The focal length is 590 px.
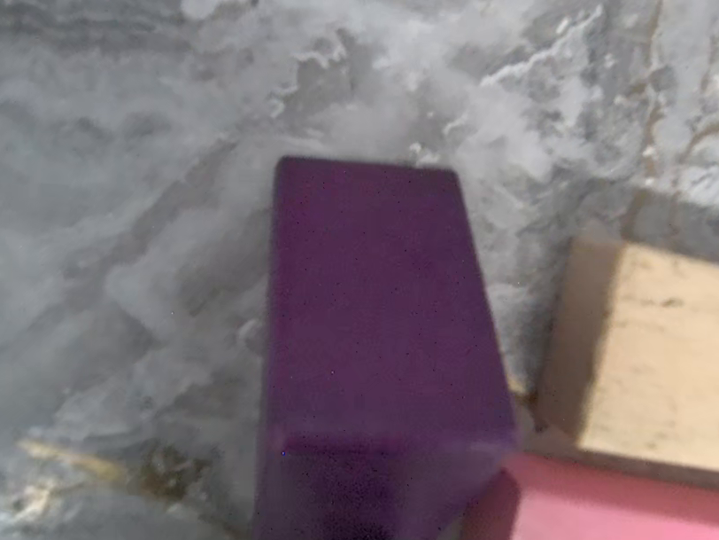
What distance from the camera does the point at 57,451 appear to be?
0.090 metres

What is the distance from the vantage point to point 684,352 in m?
0.089

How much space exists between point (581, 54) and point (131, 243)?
0.247ft

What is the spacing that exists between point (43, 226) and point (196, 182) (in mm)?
22

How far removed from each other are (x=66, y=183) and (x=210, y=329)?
28 mm

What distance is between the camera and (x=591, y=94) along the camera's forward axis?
9.6cm

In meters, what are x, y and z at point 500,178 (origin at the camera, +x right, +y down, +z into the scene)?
(0.023, -0.014, 0.095)

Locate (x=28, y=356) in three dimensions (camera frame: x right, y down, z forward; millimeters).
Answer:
(-48, 12, 87)

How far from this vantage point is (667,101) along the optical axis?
0.098 metres

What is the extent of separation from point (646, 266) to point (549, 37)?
0.121 feet

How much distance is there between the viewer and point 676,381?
9.0 cm

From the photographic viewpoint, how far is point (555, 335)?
9.7cm

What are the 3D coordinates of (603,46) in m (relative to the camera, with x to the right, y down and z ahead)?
(0.040, -0.034, 0.095)

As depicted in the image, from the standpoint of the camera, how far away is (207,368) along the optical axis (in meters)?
0.092

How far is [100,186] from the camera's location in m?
0.086

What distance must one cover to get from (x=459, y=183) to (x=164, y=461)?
59 millimetres

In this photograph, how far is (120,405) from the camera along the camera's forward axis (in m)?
0.090

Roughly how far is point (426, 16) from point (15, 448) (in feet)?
0.281
